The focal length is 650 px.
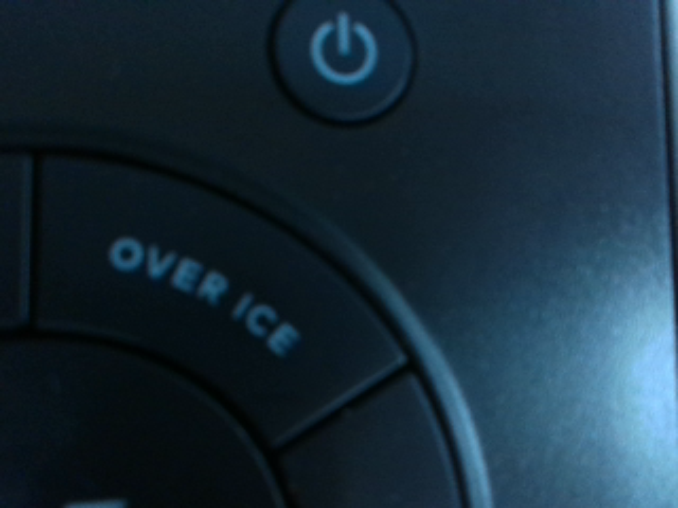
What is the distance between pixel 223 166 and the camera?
0.052m

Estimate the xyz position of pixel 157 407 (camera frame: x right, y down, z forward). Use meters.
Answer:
(-0.014, 0.012, 0.049)

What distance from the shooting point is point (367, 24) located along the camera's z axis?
0.055 metres

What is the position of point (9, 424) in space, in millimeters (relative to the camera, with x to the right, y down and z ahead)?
(-25, 12, 47)

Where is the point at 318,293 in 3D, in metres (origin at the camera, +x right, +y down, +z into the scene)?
(-0.002, 0.003, 0.052)

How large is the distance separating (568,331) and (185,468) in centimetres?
3.4

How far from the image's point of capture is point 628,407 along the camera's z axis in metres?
0.058

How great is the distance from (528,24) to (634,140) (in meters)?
0.014

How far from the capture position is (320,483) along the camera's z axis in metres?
0.051

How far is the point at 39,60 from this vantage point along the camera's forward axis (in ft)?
0.165

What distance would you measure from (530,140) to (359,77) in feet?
0.053

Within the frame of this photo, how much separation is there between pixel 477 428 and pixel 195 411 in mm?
23

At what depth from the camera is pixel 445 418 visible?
54 mm

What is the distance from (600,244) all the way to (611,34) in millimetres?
20

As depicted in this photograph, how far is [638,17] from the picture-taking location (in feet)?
0.200

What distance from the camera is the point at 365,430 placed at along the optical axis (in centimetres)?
5.2

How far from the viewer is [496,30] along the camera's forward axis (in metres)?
0.058

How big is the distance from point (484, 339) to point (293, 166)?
2.2 cm
